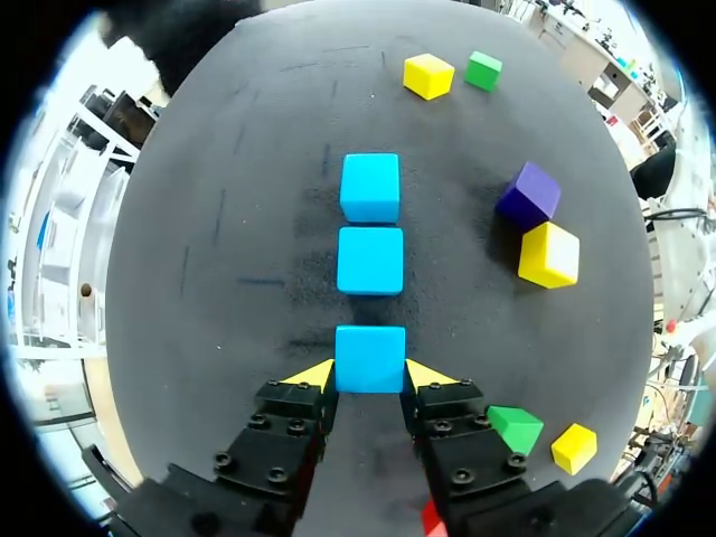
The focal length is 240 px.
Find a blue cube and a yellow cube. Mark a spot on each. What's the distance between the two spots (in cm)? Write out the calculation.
Blue cube: at (371, 173), depth ≈ 11.5 cm
Yellow cube: at (429, 75), depth ≈ 13.0 cm
Difference in the image plane ≈ 11.1 cm
Depth difference = 13.0 - 11.5 = 1.5 cm
Total distance = √(difference in the image plane² + depth difference²) = √(11.1² + 1.5²) = 11.2 cm
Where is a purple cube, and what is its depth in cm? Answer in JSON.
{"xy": [528, 201], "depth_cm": 11.0}
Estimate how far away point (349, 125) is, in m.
0.155
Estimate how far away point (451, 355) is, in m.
0.128
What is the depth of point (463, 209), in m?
0.141
